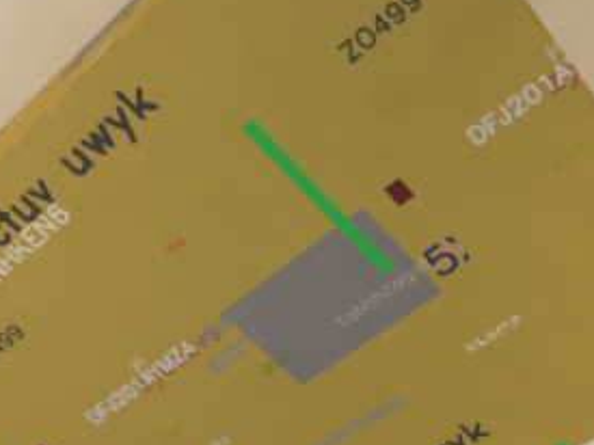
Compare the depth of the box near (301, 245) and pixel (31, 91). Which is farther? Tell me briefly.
Between the box near (301, 245) and pixel (31, 91), the one lying at greater depth is pixel (31, 91).
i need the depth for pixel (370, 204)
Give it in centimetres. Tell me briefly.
In this image, the depth of pixel (370, 204) is roughly 17.6 centimetres.
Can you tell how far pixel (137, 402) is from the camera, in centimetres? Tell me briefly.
Pixel (137, 402) appears at a camera distance of 20.4 centimetres.
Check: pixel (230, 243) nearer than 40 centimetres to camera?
yes
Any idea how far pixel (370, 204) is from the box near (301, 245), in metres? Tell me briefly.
The direct distance between pixel (370, 204) and the box near (301, 245) works out to 0.018 metres.
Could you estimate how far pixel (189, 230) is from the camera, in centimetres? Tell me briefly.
Pixel (189, 230) appears at a camera distance of 18.0 centimetres.
